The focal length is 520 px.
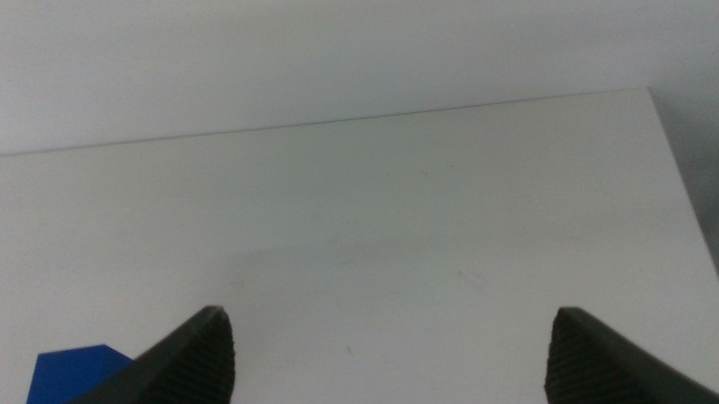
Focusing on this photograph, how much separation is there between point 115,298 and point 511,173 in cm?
45.2

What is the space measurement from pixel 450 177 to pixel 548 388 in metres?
0.471

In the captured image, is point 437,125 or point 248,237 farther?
point 437,125

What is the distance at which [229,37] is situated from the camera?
1.883 feet

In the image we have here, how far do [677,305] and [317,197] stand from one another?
367 mm

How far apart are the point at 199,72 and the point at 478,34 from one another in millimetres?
319

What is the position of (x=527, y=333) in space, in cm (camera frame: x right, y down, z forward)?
(15.0, 11.8, 47.0)

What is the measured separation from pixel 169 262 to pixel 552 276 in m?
0.404

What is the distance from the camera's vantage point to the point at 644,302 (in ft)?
1.534

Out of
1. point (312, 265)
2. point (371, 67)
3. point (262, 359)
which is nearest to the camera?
point (262, 359)

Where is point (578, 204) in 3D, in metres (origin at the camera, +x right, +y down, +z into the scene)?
(0.222, 0.002, 0.534)

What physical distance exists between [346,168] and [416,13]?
18.6 cm

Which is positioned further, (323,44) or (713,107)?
(713,107)

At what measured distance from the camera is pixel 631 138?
567 mm

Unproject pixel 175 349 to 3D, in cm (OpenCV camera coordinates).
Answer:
(-3.3, 2.6, 9.3)

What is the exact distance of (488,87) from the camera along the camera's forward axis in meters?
0.617

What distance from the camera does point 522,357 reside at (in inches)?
18.08

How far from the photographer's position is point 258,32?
56.9 centimetres

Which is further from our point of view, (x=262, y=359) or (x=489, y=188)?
(x=489, y=188)

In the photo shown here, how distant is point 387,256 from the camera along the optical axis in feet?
1.767

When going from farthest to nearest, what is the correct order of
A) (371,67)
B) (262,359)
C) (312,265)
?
1. (371,67)
2. (312,265)
3. (262,359)

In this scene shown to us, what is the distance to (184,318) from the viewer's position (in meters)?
0.540

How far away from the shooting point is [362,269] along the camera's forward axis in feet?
1.758
